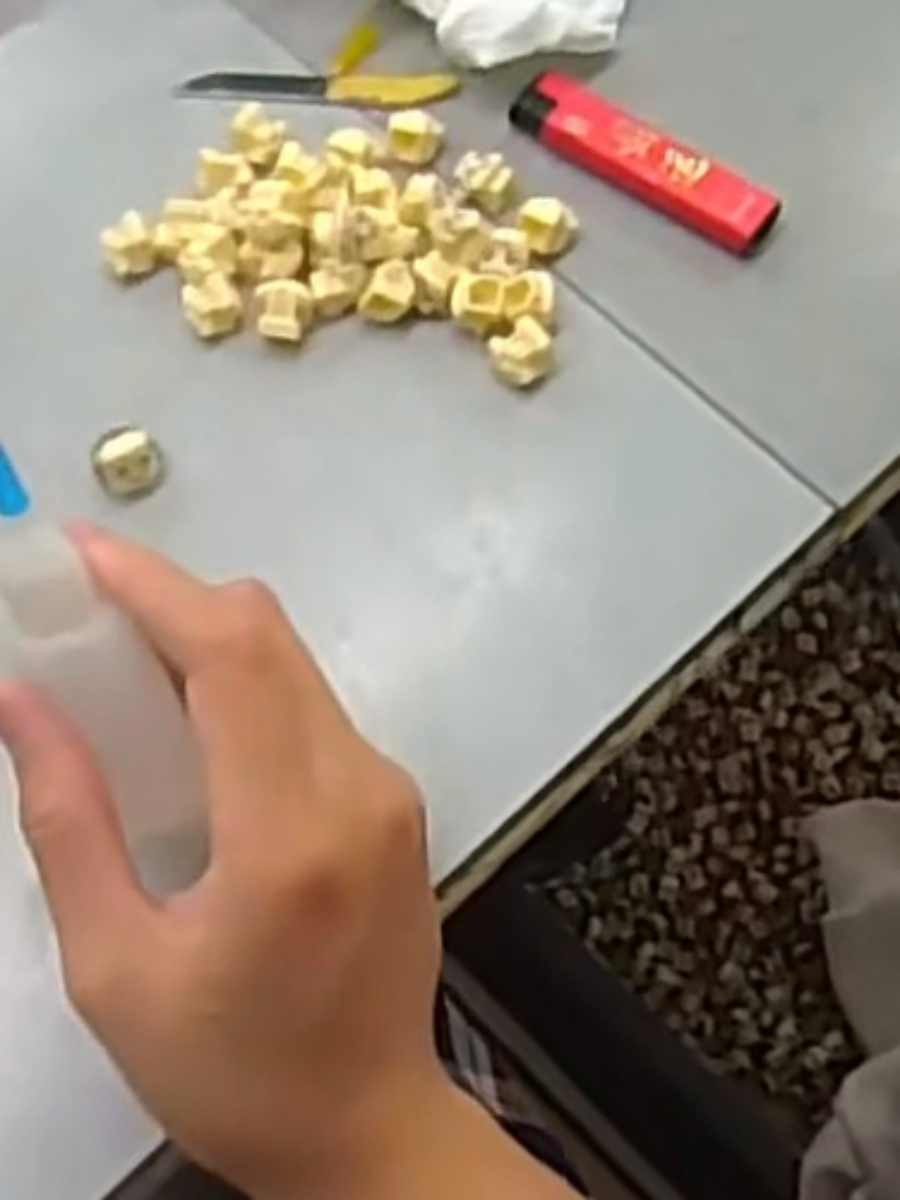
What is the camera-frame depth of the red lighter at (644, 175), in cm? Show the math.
Opposite edges: (520, 92), (770, 234)
Physical size across the view ≈ 8.0 cm
Size in pixels = √((770 - 520)² + (234 - 92)²) = 288 px
Focal length ≈ 1560 px
Depth = focal length · physical size / size in pixels = 1560 · 8.0 / 288 = 43.3 cm
